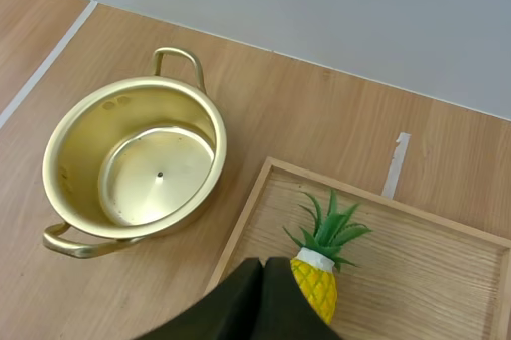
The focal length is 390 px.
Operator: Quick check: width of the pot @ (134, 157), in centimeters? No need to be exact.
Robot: 17 centimeters
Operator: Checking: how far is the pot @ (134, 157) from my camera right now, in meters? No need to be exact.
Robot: 0.42 meters
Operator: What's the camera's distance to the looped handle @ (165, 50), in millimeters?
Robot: 377 millimeters
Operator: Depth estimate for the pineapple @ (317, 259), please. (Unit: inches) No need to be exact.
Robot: 13 inches
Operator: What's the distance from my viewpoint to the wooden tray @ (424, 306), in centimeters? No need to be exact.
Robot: 36 centimeters
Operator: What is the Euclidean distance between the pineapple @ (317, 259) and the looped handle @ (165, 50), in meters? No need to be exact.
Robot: 0.25 meters
